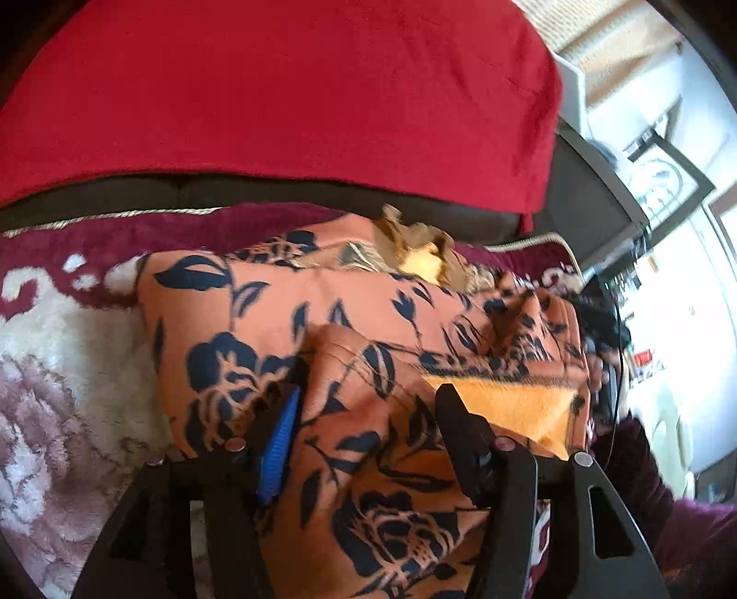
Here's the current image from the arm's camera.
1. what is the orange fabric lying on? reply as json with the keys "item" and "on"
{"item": "orange fabric", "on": "plush maroon and cream blanket"}
2. If I'm looking through this camera, how far away is point 503,112 in metres?
Approximately 0.349m
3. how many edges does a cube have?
12 edges
4. How far do you reckon the big red cushion near 276,92 is from point 311,150 in metres?
Approximately 0.078m
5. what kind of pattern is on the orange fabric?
dark floral print with leaves
6. Is the big red cushion near 276,92 more in the foreground than point 159,277? True or false?
False
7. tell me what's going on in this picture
a two-fingered black gripper is positioned over a crumpled piece of printed cloth on a plush cover, with something red behind it and a bright room off to the right.
